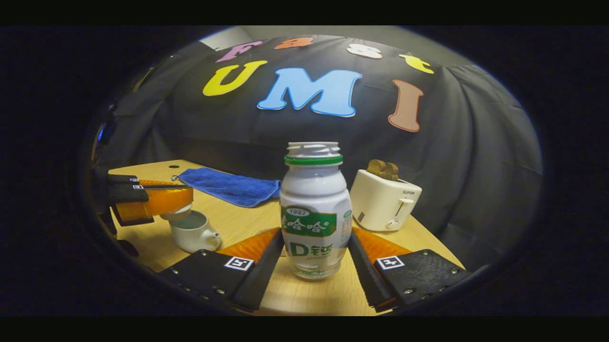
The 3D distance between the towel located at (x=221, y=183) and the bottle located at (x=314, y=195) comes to 406 millimeters.
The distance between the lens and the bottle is 100 millimeters.
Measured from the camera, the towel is 422 millimeters away.
